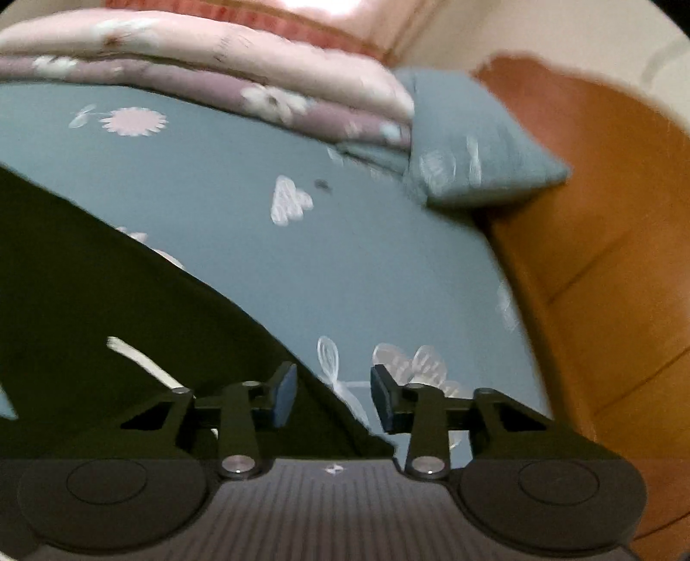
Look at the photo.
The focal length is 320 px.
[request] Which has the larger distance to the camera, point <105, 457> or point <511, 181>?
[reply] Point <511, 181> is farther.
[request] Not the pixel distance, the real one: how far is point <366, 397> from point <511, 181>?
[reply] Best guess: 60.8 cm.
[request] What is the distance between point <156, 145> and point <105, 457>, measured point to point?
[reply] Around 60.2 cm.
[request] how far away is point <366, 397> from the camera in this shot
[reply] Roughly 35.8 cm from the viewpoint.
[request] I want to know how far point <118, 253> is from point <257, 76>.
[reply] 58.6 cm or so.
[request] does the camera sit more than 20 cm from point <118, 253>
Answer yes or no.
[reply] yes
